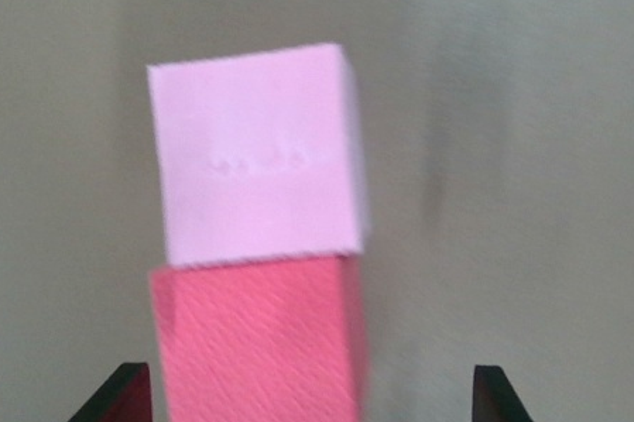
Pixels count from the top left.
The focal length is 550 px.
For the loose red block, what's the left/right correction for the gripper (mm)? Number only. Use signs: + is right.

-17

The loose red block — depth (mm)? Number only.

168

